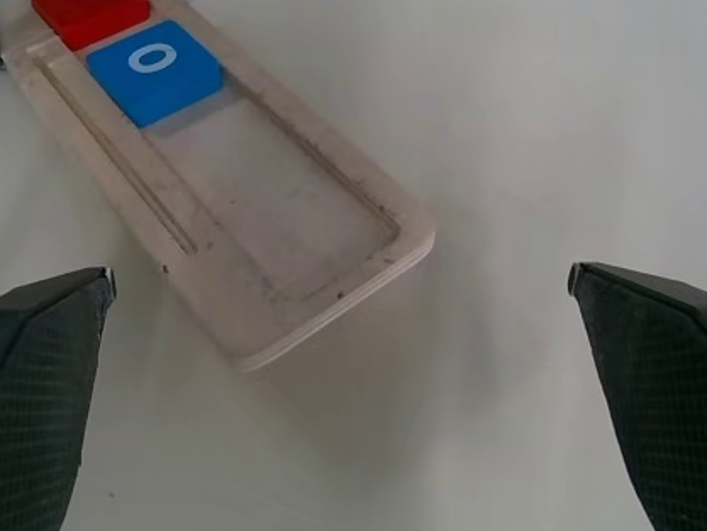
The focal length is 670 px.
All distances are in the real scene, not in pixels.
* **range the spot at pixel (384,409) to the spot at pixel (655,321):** 84 mm
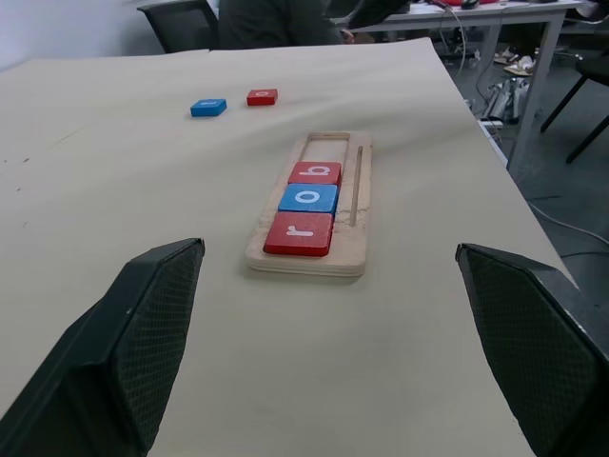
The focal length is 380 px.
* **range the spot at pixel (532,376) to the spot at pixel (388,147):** 250 mm
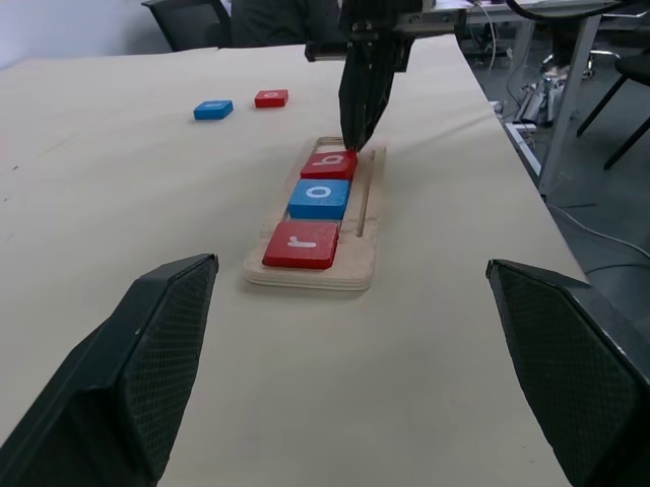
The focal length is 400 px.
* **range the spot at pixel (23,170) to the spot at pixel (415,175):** 327 mm
